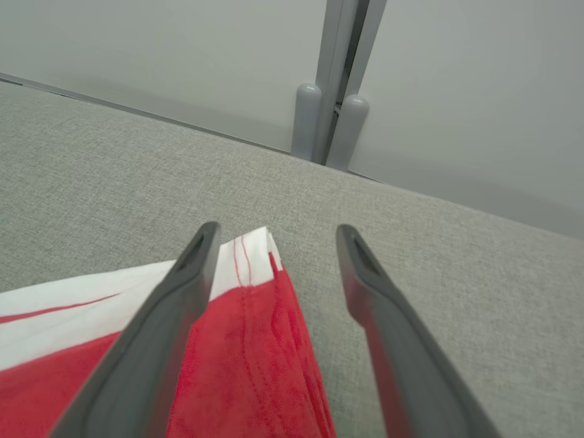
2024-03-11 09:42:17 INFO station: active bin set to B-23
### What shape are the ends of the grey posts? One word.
Rounded

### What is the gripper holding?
The gripper isn't holding anything; its fingers are open.

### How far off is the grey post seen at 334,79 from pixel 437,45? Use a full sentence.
A string stretched from pixel 437,45 to the grey post seen at 334,79 would measure 12.8 cm.

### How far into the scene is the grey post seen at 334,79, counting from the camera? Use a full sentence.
From the lens, the grey post seen at 334,79 is about 40.6 cm away.

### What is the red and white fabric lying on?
On the grey surface

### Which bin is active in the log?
The active bin is B-23.

